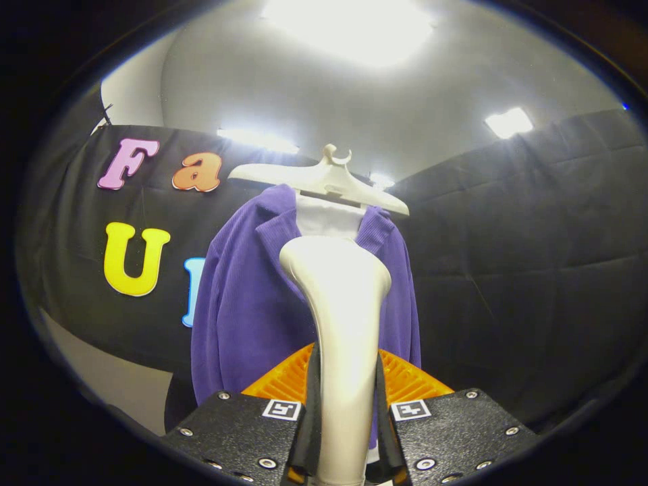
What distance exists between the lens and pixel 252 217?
315 millimetres

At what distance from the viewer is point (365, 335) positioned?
114 millimetres

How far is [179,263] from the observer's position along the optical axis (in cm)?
71.9

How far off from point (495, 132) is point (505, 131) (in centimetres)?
14.0

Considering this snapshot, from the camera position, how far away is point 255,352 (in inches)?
10.14

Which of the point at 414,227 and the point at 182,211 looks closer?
the point at 182,211

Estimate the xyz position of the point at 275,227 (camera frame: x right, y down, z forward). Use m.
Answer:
(-0.068, -0.026, 0.305)

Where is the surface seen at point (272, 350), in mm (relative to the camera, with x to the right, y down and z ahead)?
(-75, 168, 266)

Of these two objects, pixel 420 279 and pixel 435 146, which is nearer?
pixel 420 279

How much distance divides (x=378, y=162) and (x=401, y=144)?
52.3 centimetres

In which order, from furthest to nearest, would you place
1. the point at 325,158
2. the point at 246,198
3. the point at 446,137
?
1. the point at 446,137
2. the point at 246,198
3. the point at 325,158

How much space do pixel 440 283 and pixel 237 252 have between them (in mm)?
727

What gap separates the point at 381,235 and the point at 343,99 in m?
2.155

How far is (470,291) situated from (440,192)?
0.510 m

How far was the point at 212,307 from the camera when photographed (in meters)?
0.261

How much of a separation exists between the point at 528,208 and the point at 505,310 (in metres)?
0.387

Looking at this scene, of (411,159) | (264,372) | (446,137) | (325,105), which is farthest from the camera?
(411,159)

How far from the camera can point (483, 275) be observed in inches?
23.06

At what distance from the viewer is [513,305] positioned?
1.508ft

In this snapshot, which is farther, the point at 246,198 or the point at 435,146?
the point at 435,146

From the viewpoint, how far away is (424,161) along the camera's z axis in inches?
106.07

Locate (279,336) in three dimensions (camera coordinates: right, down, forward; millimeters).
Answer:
(-64, 146, 275)

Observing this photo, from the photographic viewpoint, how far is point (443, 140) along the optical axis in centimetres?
215.1
